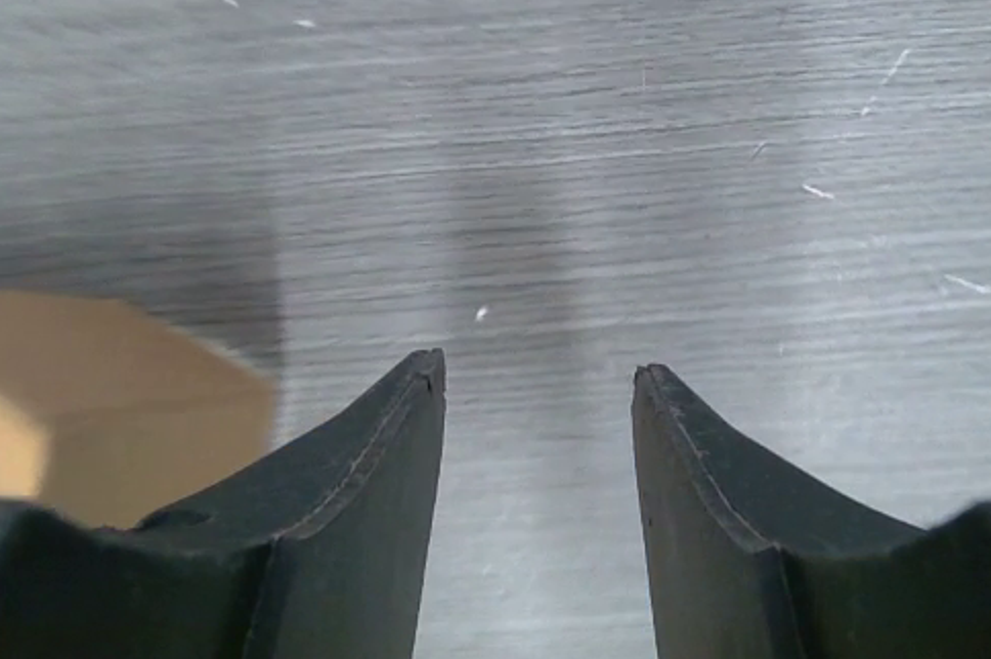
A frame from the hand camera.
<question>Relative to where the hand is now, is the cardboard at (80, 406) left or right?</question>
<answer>Left.</answer>
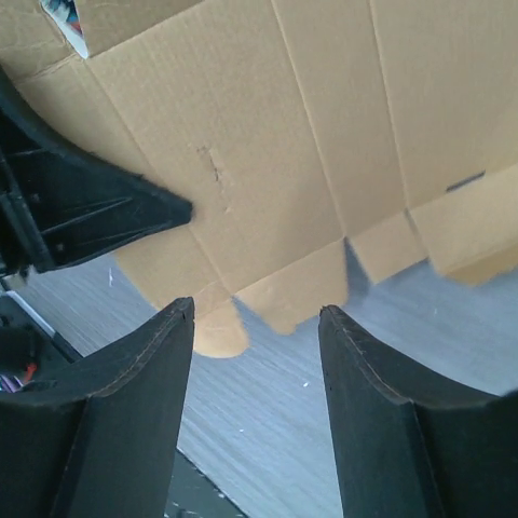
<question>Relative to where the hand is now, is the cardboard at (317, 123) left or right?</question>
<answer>Right.</answer>
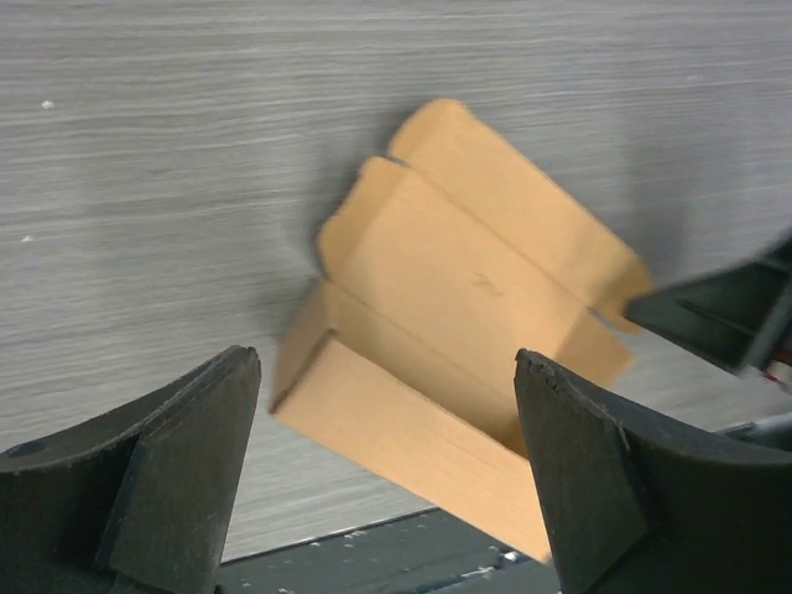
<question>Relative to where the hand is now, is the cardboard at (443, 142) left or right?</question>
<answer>Right.</answer>
